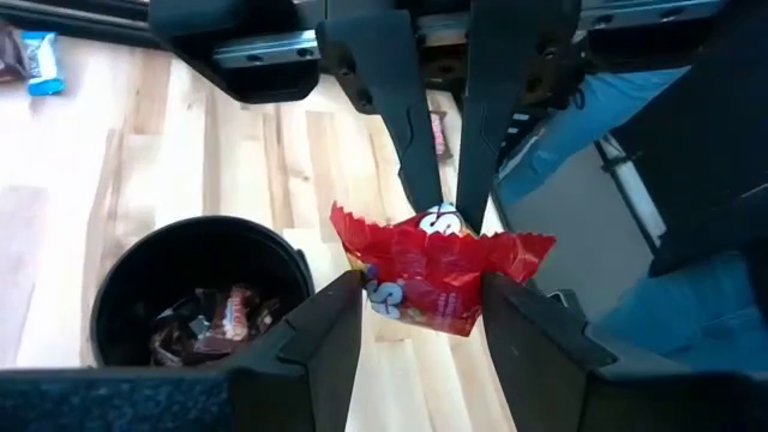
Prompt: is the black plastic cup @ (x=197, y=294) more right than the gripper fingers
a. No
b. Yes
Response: a

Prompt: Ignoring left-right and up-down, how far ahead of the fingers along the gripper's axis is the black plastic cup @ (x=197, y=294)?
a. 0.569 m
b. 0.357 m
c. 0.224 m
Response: c

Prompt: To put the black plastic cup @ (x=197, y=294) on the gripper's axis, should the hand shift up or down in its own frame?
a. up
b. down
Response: b

